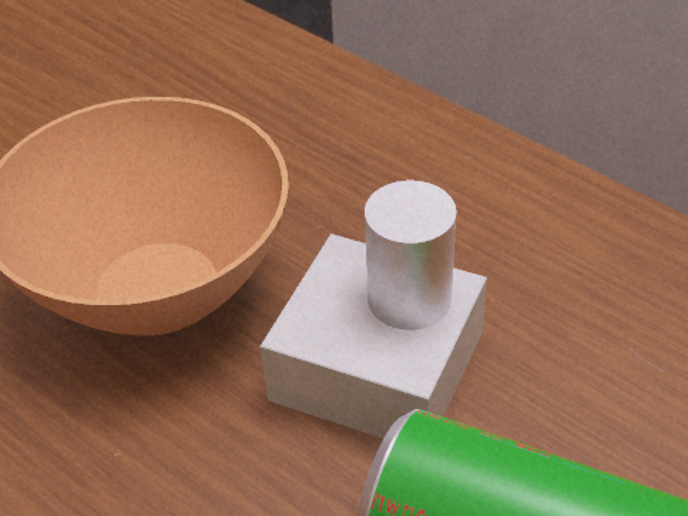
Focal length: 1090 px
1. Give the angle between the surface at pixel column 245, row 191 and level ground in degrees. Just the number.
58
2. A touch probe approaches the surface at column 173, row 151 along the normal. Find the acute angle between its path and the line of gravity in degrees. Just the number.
61
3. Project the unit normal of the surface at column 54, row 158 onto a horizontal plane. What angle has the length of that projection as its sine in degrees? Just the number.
67
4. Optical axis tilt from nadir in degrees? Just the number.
45
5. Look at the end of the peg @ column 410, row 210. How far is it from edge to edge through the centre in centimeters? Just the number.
3.3
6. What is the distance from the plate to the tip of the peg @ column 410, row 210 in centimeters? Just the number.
4.6
